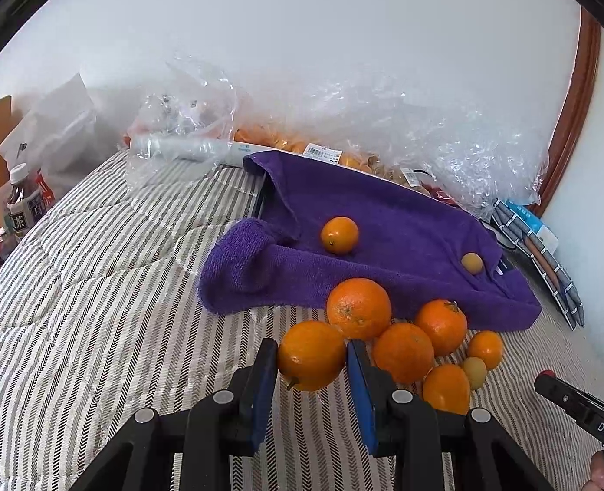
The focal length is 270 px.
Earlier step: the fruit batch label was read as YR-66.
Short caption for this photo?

Gripper reaching for an orange

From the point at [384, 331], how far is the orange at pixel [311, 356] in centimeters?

7.4 cm.

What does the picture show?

A black gripper is at an orange on a striped cloth, with more round fruit, a purple towel and clear plastic bags behind it.

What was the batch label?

The fruit batch label was YR-66.

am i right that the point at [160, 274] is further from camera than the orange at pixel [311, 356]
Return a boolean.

True

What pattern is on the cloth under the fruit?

It has dark stripes on a pale background.

